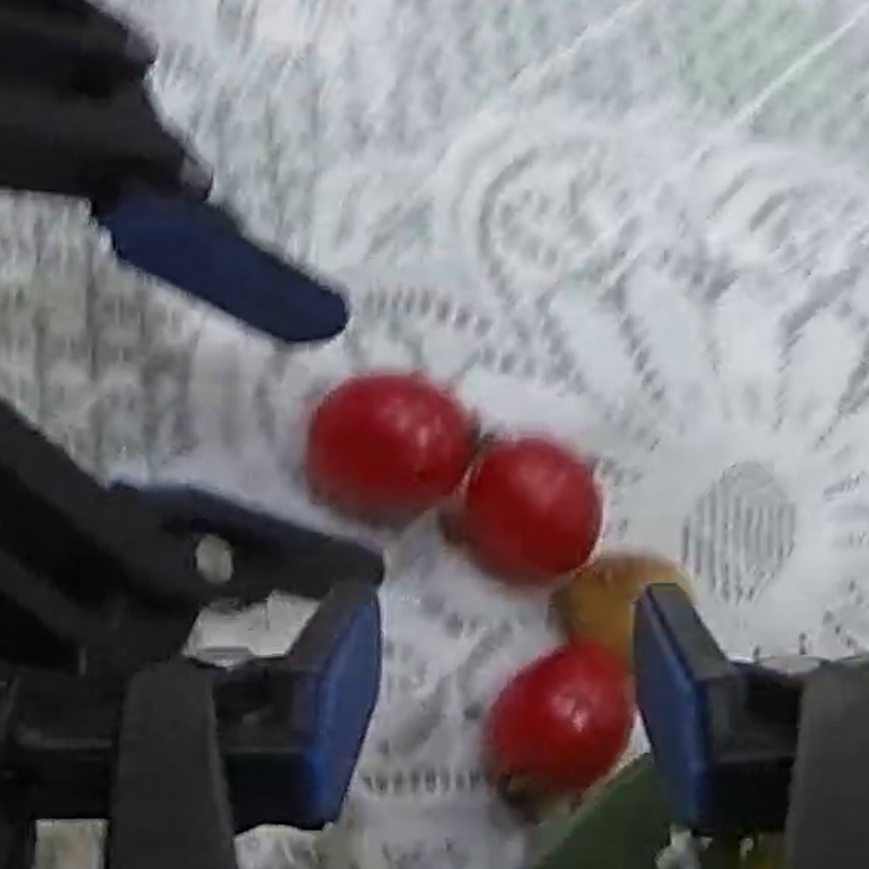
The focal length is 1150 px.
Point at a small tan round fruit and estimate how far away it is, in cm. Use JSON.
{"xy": [592, 603], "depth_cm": 23.5}
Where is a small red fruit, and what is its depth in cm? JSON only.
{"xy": [559, 727], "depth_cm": 21.4}
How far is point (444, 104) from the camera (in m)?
0.302
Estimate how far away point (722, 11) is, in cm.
35.2
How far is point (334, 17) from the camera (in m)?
0.303
